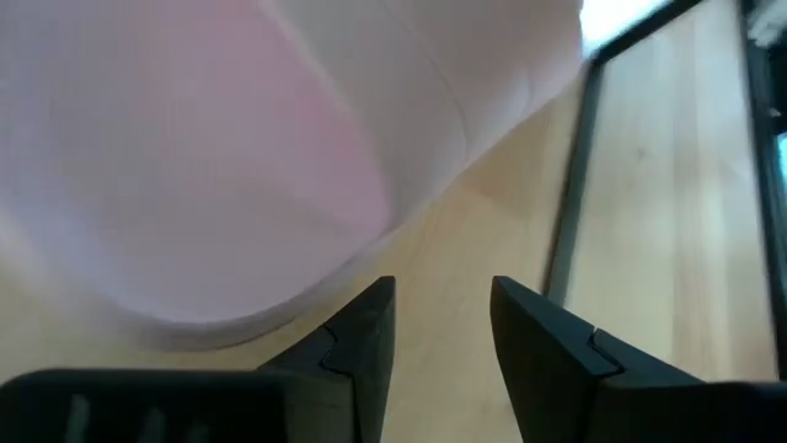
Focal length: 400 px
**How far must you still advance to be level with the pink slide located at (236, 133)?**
2.1 centimeters

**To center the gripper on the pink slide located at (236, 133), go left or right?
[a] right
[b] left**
[b] left

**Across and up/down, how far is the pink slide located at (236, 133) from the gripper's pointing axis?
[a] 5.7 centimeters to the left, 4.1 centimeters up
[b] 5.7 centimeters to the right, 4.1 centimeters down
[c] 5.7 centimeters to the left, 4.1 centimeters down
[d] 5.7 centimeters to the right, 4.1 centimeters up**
[a] 5.7 centimeters to the left, 4.1 centimeters up

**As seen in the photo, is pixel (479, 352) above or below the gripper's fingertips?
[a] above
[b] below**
[b] below

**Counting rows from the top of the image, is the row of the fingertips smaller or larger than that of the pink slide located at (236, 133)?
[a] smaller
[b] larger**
[b] larger

